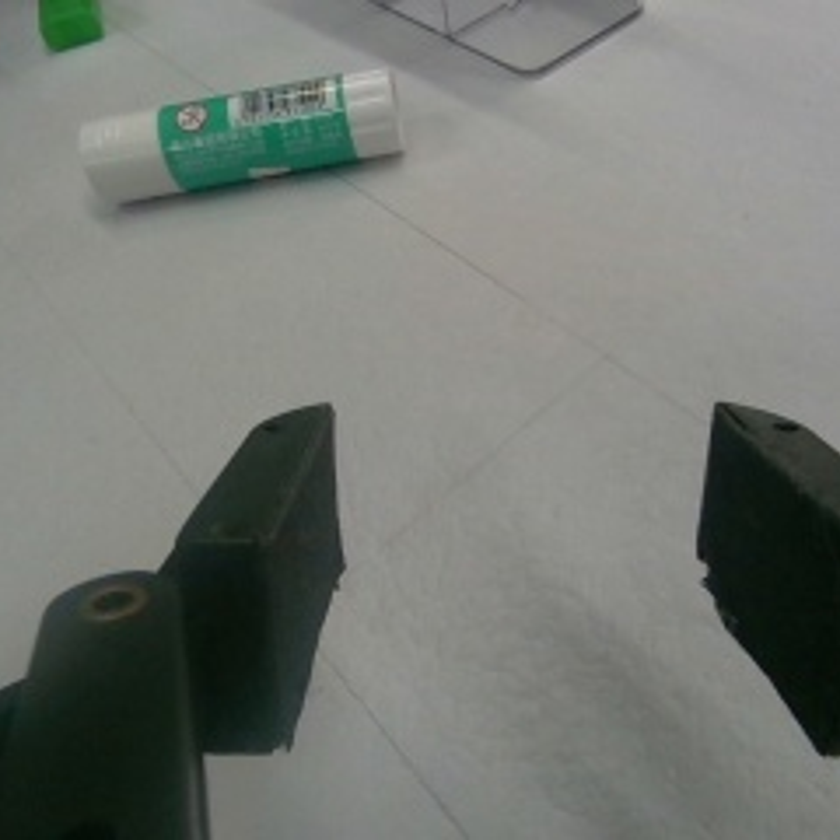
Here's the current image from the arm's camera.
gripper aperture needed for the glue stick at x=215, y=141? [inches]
0.9 in.
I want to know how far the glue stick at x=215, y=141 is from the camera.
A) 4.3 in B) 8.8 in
B) 8.8 in
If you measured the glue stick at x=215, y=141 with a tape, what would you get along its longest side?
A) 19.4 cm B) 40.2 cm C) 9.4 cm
C) 9.4 cm
